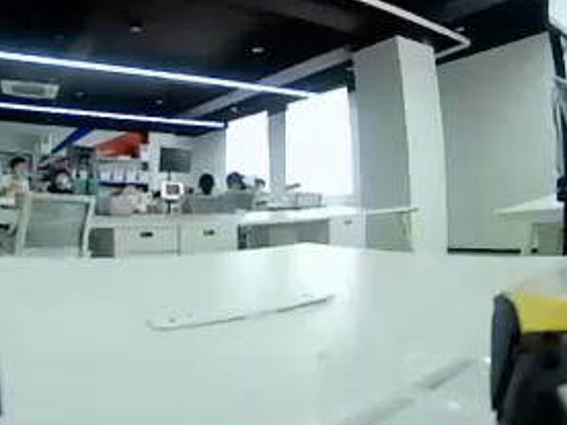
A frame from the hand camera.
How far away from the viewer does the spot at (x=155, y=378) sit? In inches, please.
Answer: 15.1 in
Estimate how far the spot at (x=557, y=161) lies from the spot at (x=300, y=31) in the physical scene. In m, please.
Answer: 4.248 m
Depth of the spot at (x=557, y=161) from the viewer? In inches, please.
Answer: 36.5 in
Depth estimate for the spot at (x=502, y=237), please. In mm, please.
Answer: 5027 mm
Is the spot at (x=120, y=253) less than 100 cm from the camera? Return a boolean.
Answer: false
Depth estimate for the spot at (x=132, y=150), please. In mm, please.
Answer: 6405 mm
